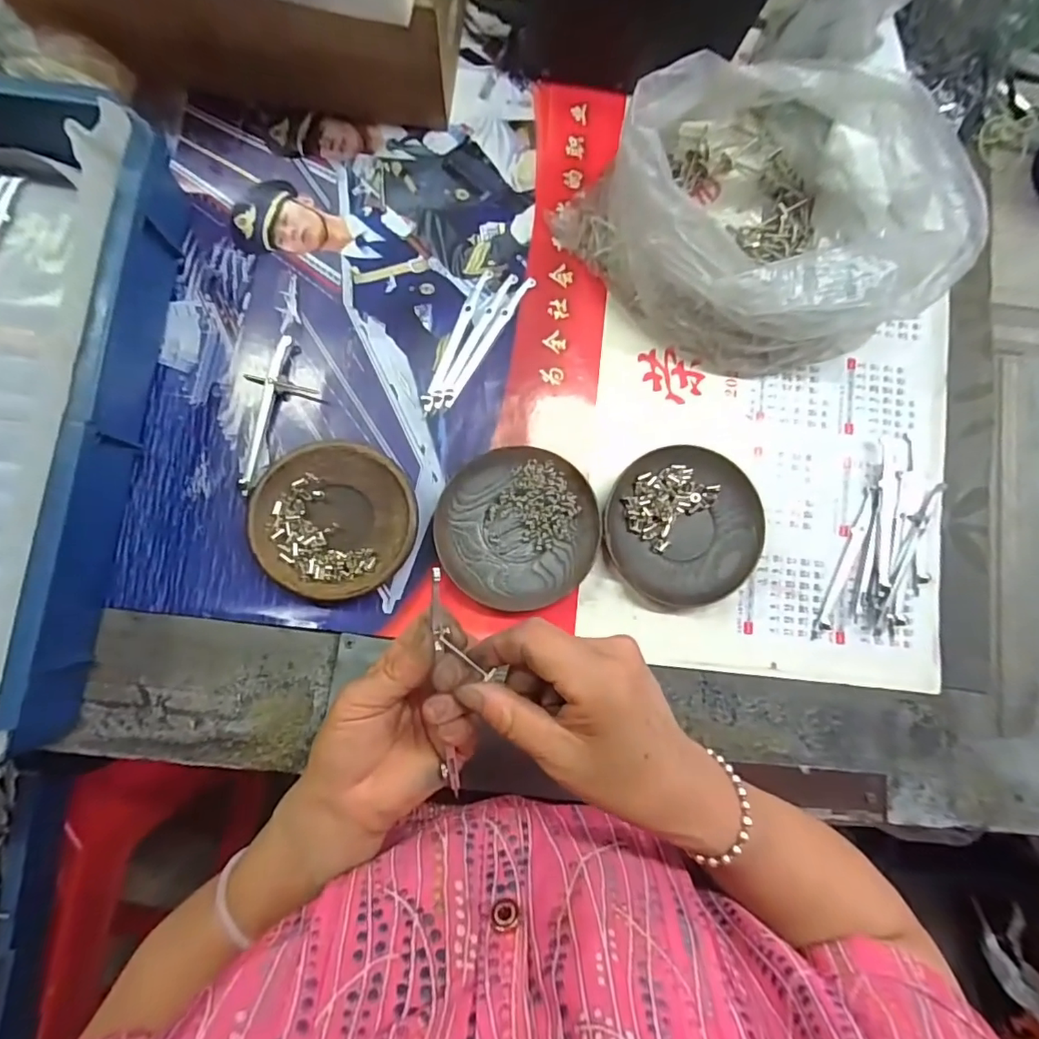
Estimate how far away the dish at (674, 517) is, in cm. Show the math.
Opposite edges: (681, 445), (681, 611)
True size ≈ 12.4 cm
Apparent size = 611 - 445 = 166 px
Focal length ≈ 540 px
Depth = focal length · true size / apparent size = 540 · 12.4 / 166 = 40.3 cm
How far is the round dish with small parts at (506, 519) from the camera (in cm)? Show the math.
Opposite edges: (432, 529), (600, 529)
True size ≈ 12.4 cm
Apparent size = 600 - 432 = 168 px
Depth = focal length · true size / apparent size = 540 · 12.4 / 168 = 39.9 cm
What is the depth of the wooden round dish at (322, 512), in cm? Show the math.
Opposite edges: (247, 522), (418, 522)
True size ≈ 12.3 cm
Apparent size = 418 - 247 = 171 px
Depth = focal length · true size / apparent size = 540 · 12.3 / 171 = 38.8 cm
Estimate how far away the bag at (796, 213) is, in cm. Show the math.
Opposite edges: (553, 218), (987, 218)
True size ≈ 30.9 cm
Apparent size = 987 - 553 = 434 px
Depth = focal length · true size / apparent size = 540 · 30.9 / 434 = 38.4 cm
